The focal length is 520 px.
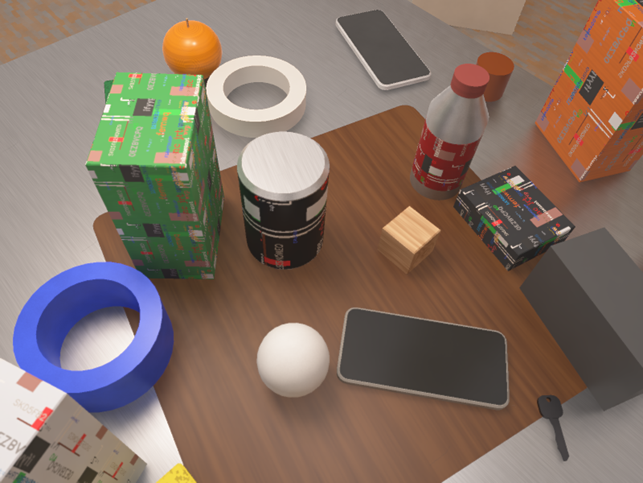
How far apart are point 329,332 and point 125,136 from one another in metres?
0.227

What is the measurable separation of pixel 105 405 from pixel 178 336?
0.253 feet

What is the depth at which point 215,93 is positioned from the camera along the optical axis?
579mm

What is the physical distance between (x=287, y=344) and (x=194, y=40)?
375mm

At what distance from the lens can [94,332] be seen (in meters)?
0.440

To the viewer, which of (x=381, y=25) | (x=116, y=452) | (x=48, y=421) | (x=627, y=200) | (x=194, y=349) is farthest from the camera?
(x=381, y=25)

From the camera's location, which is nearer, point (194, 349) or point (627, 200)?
point (194, 349)

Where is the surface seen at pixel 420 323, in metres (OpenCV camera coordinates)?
(0.086, 0.071, 0.450)

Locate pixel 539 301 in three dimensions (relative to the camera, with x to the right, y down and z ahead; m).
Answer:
(0.194, 0.053, 0.460)

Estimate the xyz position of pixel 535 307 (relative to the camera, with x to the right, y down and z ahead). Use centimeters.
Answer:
(19.4, 6.0, 46.8)

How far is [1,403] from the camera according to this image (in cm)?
24.3

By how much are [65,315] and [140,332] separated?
82 millimetres

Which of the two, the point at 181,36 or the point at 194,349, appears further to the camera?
the point at 181,36

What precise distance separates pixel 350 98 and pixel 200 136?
274 mm

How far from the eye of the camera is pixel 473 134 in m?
0.462

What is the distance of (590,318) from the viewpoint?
40.5 centimetres

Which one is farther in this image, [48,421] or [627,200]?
[627,200]

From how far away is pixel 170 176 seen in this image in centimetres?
35.5

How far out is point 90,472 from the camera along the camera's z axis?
302 millimetres

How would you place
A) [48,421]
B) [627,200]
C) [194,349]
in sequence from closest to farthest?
1. [48,421]
2. [194,349]
3. [627,200]

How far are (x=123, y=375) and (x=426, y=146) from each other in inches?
12.99

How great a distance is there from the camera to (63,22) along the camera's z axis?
6.204 feet

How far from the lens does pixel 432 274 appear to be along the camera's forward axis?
1.600 feet
